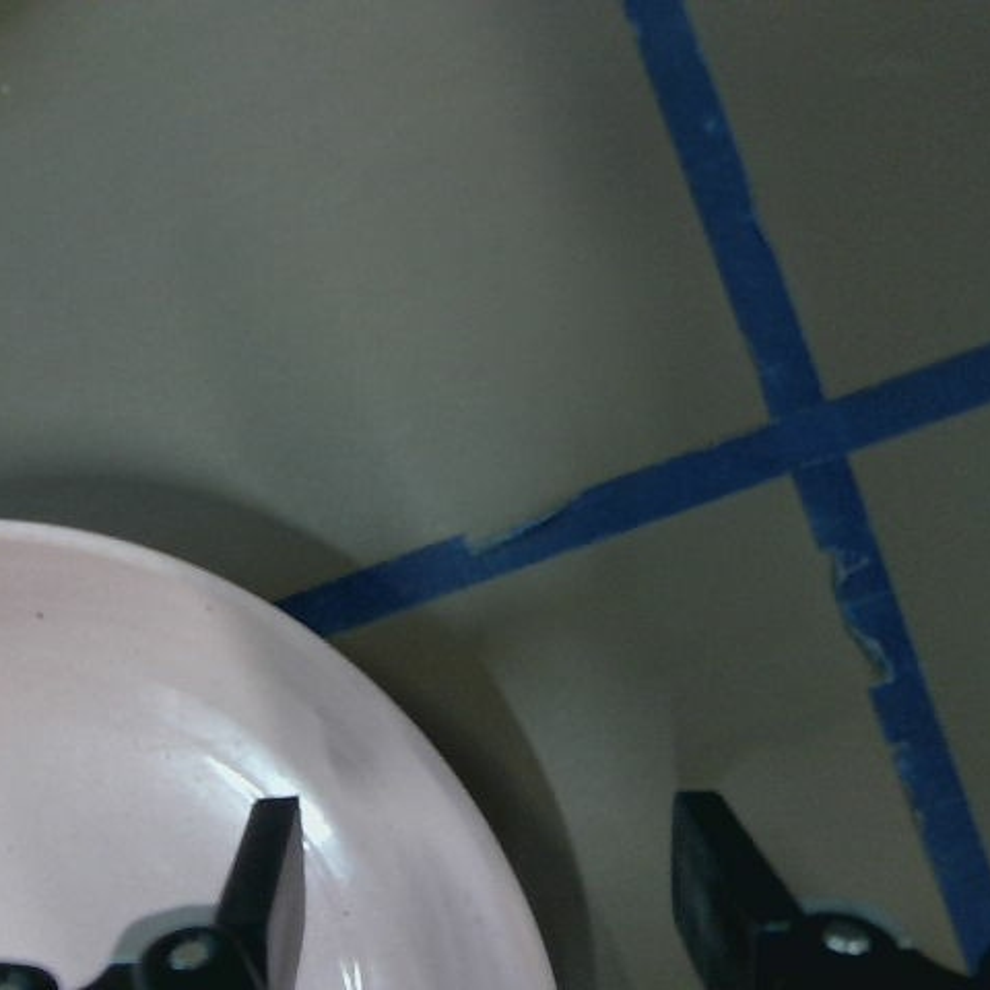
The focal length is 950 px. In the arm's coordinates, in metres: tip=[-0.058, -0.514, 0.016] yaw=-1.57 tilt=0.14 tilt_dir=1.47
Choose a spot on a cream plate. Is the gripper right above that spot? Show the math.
Cream plate: at (19, 727)
Where the gripper would land: (490, 811)
Error right in the picture ≈ -0.092 m
Error up in the picture ≈ 0.011 m
Picture right, in the arm's axes = (cos(yaw), sin(yaw)) = (cos(-1.57), sin(-1.57)) = (0.001, -1.000)
Picture up, in the arm's axes = (-sin(yaw), cos(yaw)) = (1.000, 0.001)
Move = error right · picture right + error up · picture up = -0.092 · (0.001, -1.000) + 0.011 · (1.000, 0.001) = (0.011, 0.092) m
New position = tip + move = (-0.058, -0.514) + (0.011, 0.092) = (-0.047, -0.422) m
Length of the move = √(0.011² + 0.092²) = 0.093 m
Lined up (within 0.02 m)? 0.093 ≥ 0.02, so no
